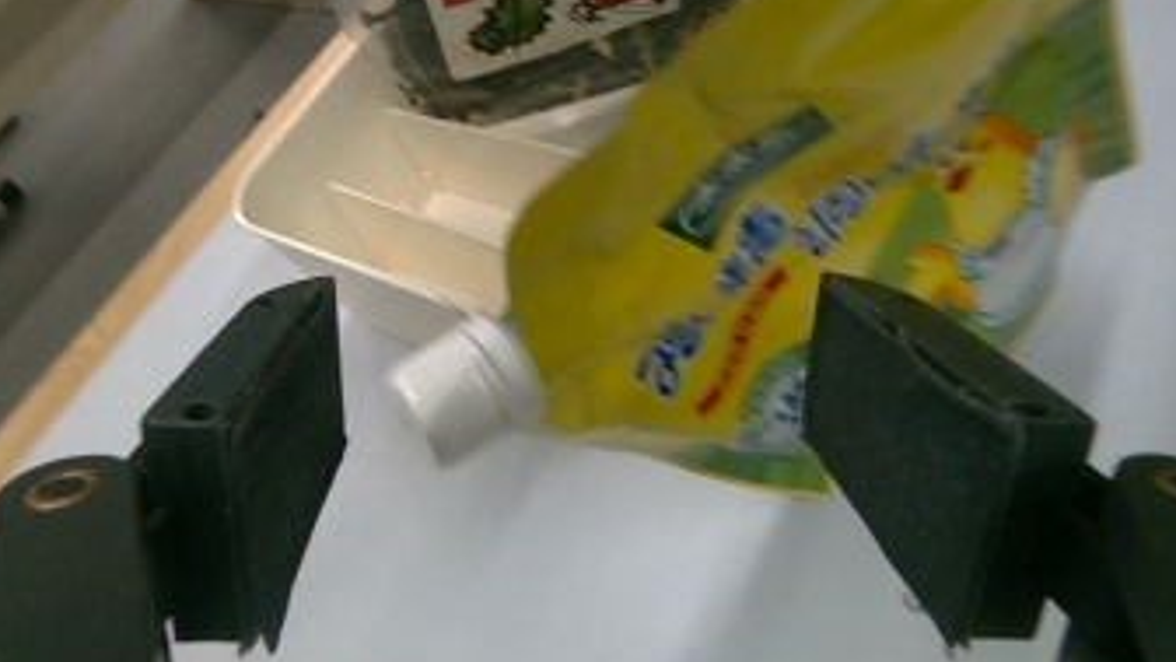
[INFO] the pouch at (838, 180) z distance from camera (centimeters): 15.3
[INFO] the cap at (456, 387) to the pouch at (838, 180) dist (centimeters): 9.0
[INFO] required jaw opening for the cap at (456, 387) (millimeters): 22
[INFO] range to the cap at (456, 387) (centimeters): 12.3
